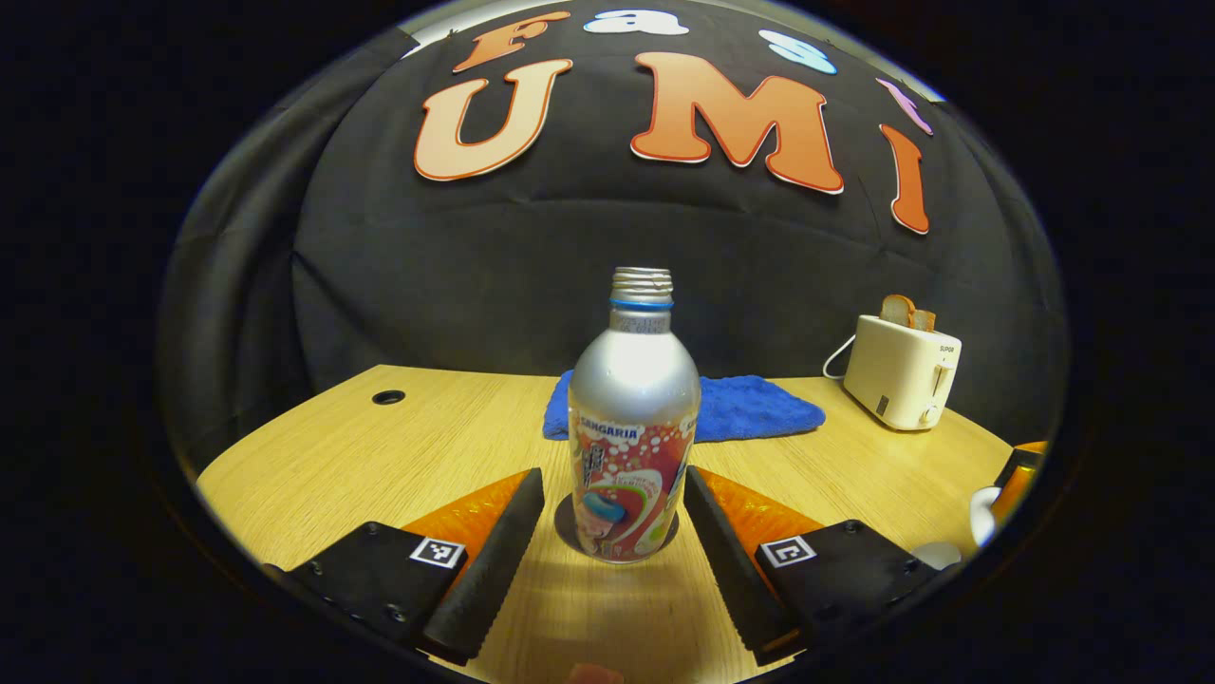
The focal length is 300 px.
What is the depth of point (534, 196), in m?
0.365
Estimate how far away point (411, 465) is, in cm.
21.8
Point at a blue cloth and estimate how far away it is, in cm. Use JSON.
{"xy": [748, 409], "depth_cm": 32.1}
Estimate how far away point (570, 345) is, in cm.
44.8
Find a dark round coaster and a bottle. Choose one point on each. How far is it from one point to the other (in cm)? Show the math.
Dark round coaster: pixel (563, 519), depth ≈ 18.2 cm
Bottle: pixel (634, 383), depth ≈ 10.6 cm
Gap across the image ≈ 13.1 cm
Depth gap = 18.2 - 10.6 = 7.6 cm
Total distance = sqrt(gap across the image^2 + depth gap^2) = sqrt(13.1^2 + 7.6^2) = 15.1 cm
